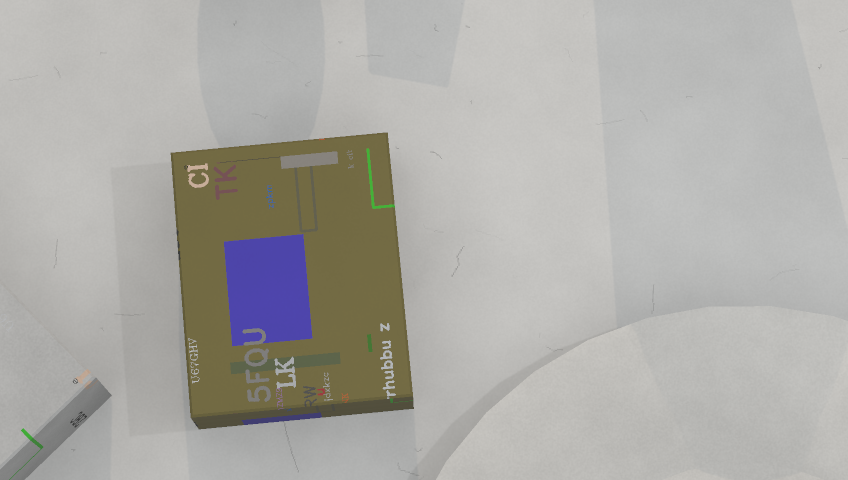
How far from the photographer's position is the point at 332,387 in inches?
29.70

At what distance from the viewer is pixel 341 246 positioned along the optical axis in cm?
76.4

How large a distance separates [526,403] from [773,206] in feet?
0.363

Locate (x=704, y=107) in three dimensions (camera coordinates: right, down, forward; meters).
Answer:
(0.096, -0.045, 0.804)

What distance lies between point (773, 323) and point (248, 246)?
0.173 metres

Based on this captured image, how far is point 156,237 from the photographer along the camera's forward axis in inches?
31.29

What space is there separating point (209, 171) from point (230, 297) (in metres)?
0.043

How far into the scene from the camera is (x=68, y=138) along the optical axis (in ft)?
2.632

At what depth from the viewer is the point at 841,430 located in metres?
0.770

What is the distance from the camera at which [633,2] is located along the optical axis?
81.2 cm

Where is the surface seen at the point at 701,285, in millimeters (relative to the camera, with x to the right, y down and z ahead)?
(93, 15, 790)

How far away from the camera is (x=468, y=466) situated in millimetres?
761

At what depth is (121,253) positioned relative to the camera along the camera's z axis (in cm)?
79.4

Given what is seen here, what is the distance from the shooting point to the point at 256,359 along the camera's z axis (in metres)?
0.756

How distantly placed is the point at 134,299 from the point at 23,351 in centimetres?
5.5

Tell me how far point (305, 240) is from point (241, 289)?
0.026 meters

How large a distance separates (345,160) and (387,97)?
0.043 meters

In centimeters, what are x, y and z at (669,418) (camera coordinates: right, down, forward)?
(8.0, 5.8, 77.1)
